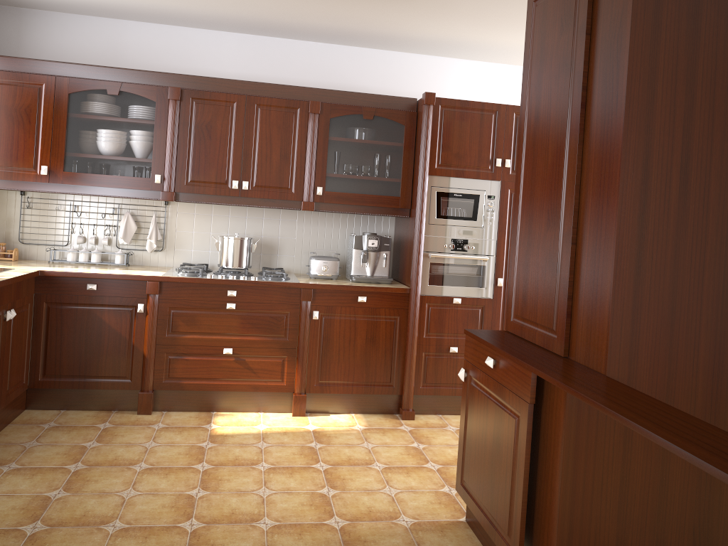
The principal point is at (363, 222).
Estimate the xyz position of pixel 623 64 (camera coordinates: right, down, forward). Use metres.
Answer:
(0.80, -0.49, 1.93)

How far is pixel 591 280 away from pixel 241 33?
316 centimetres

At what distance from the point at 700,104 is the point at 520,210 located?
80 cm

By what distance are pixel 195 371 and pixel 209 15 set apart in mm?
2211

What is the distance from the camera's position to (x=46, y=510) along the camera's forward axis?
246cm

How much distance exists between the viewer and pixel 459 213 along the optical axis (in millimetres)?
4027

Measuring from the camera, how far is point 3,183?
367cm

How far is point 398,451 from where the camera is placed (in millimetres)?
3344

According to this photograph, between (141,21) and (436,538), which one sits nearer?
(436,538)

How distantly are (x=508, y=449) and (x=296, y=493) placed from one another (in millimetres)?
1098

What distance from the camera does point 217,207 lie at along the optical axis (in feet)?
14.2

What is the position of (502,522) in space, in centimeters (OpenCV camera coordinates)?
(47, 102, 213)

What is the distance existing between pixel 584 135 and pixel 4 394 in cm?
306

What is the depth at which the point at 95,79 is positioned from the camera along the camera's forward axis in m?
3.74

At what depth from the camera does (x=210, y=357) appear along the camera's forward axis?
12.4ft

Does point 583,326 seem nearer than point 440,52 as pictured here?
Yes

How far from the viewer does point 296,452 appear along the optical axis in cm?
324

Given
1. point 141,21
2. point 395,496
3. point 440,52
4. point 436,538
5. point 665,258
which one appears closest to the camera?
point 665,258

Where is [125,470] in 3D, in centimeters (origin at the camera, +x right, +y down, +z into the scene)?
(-109, 113, 288)

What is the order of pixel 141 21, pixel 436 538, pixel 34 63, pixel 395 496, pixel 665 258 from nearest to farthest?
pixel 665 258, pixel 436 538, pixel 395 496, pixel 34 63, pixel 141 21

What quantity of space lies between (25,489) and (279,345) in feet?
5.08

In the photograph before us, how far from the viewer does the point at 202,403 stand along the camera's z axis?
378 centimetres
